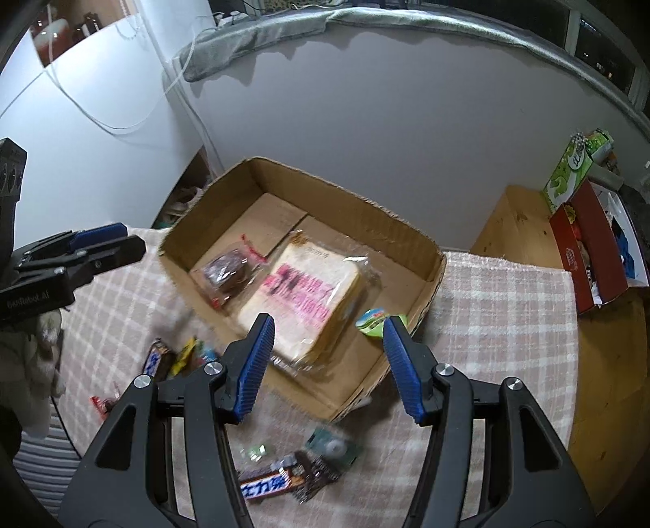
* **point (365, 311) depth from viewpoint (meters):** 0.234
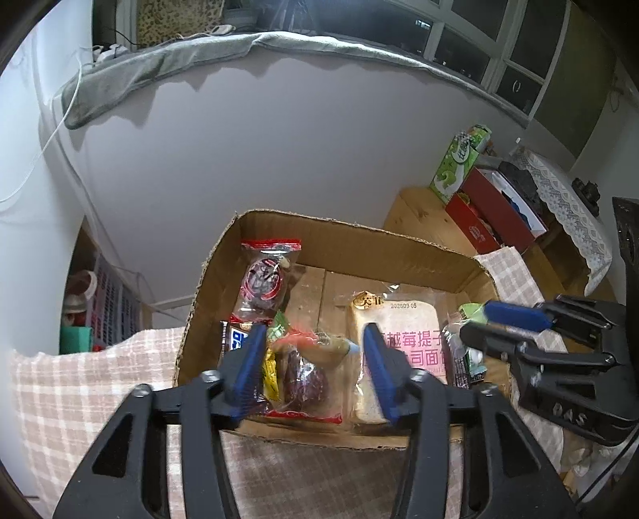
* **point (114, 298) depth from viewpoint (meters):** 0.558
